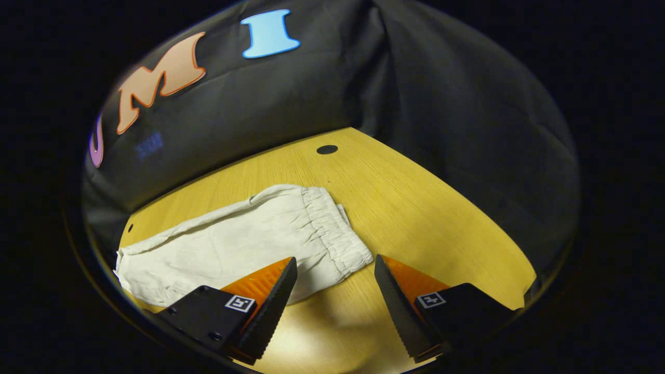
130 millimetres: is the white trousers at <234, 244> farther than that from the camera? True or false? true
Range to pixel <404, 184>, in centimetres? 26.7 centimetres
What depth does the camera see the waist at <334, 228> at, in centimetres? 19.5 centimetres
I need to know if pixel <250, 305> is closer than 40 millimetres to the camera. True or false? false
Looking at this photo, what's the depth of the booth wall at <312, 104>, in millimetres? 477 millimetres
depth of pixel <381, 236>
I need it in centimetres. 19.4 centimetres
